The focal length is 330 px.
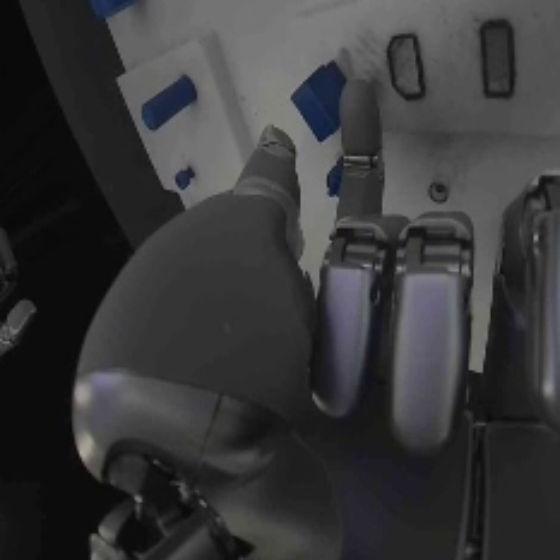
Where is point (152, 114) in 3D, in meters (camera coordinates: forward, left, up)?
(0.188, 0.082, 0.081)

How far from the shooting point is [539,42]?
0.08 m

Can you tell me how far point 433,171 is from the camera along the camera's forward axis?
14.9cm

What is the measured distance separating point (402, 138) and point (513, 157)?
0.06 meters

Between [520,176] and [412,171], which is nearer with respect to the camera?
[520,176]

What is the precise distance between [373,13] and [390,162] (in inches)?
2.63

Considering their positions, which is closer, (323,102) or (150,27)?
(323,102)

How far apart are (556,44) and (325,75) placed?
9.5cm

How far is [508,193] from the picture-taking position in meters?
0.13

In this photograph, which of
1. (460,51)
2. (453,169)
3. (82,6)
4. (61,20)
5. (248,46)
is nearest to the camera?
(460,51)

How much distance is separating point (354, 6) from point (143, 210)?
47.6 cm

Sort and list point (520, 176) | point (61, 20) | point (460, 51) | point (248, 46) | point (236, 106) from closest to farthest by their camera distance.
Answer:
point (460, 51) → point (520, 176) → point (248, 46) → point (236, 106) → point (61, 20)

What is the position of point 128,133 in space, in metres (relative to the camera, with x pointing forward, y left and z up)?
(0.379, 0.197, 0.142)

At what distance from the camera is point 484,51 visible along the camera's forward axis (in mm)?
92

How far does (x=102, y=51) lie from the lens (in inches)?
12.03

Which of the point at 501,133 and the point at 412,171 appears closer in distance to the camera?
the point at 501,133

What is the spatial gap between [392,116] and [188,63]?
0.14 metres

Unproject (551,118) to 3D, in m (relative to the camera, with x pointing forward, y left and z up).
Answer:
(0.089, -0.101, 0.042)

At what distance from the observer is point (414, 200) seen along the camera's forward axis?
0.17 m

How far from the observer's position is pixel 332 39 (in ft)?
0.42

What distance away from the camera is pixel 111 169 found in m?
0.51

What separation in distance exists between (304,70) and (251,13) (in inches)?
1.75

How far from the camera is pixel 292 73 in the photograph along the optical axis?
0.17 metres
